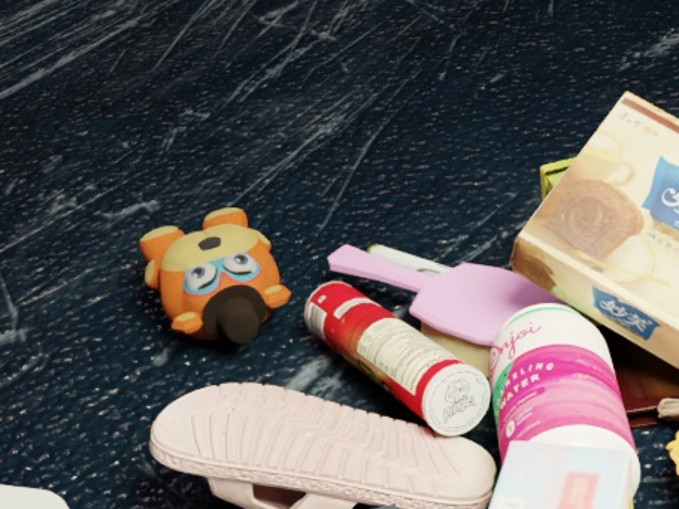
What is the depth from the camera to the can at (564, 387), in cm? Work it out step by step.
Edge pixels: (587, 319), (631, 493)
Actual size parallel to the image plane ≈ 12.4 cm
Size in pixels = √((631 - 587)² + (493 - 319)²) = 179 px
Focal length ≈ 1370 px
Distance = focal length · actual size / size in pixels = 1370 · 12.4 / 179 = 94.9 cm
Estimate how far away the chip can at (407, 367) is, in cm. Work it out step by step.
Edge pixels: (307, 297), (485, 415)
Actual size parallel to the image plane ≈ 16.2 cm
Size in pixels = √((485 - 307)² + (415 - 297)²) = 214 px
Distance = focal length · actual size / size in pixels = 1370 · 16.2 / 214 = 103.7 cm
